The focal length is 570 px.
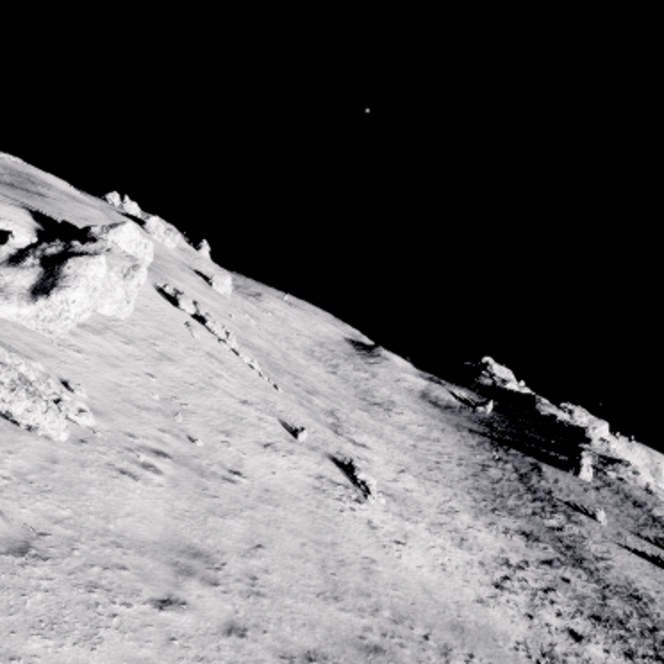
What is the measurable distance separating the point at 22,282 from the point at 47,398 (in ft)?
19.7

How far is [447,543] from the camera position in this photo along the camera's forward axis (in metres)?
24.6

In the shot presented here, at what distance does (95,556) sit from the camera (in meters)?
8.40

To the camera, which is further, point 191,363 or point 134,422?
point 191,363

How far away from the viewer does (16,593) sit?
262 inches

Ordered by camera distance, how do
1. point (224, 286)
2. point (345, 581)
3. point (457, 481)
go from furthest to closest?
point (224, 286) > point (457, 481) > point (345, 581)

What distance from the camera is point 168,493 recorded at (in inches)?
477

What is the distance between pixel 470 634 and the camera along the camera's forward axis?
1583 centimetres

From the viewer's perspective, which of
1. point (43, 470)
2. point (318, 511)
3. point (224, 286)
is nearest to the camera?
point (43, 470)

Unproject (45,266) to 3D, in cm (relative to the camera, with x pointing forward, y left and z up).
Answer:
(1587, 777, 180)

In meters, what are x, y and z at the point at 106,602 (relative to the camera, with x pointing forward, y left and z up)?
(7.54, 2.82, -3.40)

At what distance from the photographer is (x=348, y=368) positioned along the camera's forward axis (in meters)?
79.4

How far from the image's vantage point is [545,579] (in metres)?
28.7

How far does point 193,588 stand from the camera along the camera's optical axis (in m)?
9.34

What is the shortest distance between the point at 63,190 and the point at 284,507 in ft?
196

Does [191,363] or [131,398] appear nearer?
[131,398]

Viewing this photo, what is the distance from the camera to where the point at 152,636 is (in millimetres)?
7486

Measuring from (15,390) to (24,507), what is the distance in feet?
8.71

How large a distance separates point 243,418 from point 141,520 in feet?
34.4

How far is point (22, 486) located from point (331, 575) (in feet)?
25.0

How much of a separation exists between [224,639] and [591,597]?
90.2ft

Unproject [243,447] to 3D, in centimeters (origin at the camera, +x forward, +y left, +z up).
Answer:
(1851, 275, -363)

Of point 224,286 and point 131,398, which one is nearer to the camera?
point 131,398
